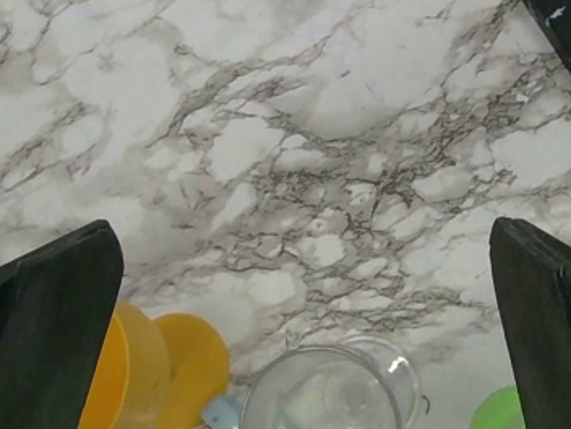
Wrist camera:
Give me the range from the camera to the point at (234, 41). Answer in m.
0.48 m
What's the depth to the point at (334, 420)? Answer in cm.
21 cm
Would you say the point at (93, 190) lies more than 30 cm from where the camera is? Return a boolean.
True
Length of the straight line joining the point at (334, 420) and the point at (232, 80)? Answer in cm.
32 cm
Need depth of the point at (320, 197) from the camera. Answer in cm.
44 cm
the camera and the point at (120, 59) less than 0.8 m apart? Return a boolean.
True
